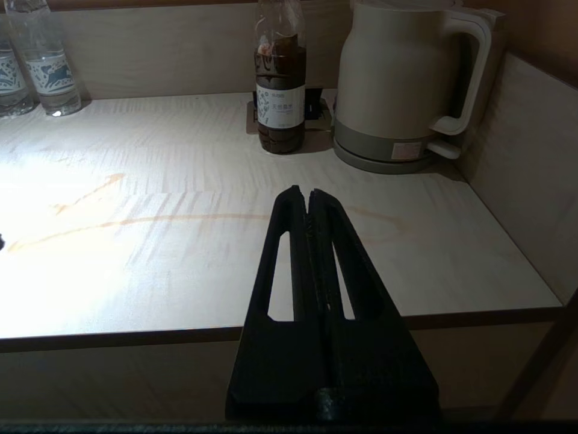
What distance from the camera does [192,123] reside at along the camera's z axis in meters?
0.63

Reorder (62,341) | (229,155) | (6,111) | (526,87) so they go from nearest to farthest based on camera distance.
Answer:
(62,341)
(526,87)
(229,155)
(6,111)

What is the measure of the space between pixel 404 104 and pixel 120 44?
0.51 m

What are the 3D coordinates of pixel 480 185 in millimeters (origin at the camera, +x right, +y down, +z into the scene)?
(223, -37, 458)

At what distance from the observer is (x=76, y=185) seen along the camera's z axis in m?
0.49

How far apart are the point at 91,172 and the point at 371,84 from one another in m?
0.38

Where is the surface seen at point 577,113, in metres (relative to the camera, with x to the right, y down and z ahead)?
(0.233, -0.084, 0.319)

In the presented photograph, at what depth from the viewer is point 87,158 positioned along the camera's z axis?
0.54 meters

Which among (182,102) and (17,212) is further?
(182,102)

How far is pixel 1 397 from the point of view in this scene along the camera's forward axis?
0.36 meters

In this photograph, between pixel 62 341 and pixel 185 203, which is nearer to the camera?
pixel 62 341

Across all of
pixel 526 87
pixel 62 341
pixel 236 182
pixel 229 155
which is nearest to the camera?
pixel 62 341

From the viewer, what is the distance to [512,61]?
385 mm

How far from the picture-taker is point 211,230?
0.42 metres

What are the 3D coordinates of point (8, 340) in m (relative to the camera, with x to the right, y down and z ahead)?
(-0.234, 0.103, 0.317)

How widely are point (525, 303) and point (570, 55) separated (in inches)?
8.63

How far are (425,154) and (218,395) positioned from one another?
370 mm

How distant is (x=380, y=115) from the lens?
18.15 inches

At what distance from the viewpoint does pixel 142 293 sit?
354mm

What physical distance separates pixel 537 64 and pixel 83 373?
500mm

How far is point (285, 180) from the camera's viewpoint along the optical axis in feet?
1.63

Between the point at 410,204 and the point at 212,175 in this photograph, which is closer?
the point at 410,204

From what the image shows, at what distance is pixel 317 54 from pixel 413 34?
0.32m
